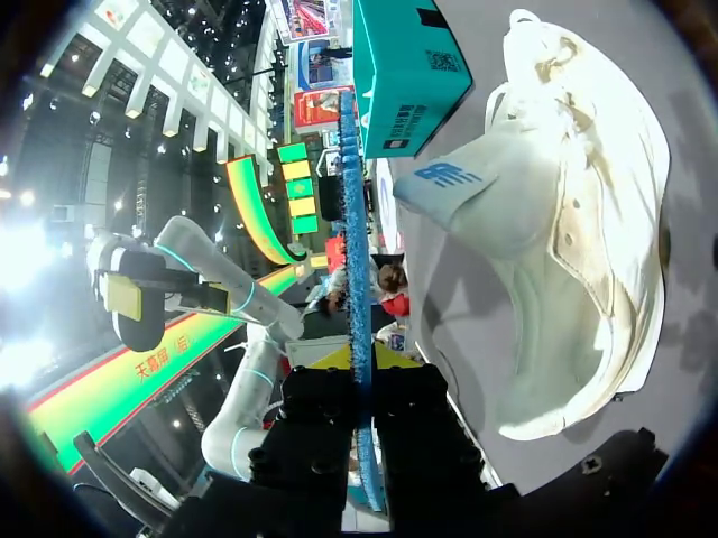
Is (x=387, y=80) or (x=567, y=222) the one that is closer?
(x=567, y=222)

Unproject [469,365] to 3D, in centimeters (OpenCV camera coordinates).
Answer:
(20.1, 20.7, 38.9)

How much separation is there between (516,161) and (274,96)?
33.216 feet

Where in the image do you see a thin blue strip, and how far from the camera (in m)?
(358,269), 0.081 m

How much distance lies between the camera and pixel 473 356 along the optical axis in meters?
0.372

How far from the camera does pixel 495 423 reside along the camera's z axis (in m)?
0.273

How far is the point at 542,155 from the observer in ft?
0.229

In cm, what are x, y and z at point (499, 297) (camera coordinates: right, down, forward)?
(18.7, 5.5, 28.7)

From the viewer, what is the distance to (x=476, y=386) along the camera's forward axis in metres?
0.357

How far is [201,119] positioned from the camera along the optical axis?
467.7 cm

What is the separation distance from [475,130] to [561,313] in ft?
0.868

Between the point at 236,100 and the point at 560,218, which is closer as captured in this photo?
the point at 560,218

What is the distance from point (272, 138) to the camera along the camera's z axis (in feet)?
24.521

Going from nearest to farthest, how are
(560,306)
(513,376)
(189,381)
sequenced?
(560,306) < (513,376) < (189,381)

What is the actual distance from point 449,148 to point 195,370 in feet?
22.306

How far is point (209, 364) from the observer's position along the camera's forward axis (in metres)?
5.035

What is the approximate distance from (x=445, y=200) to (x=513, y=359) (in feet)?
0.946

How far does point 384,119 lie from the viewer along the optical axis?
0.368m
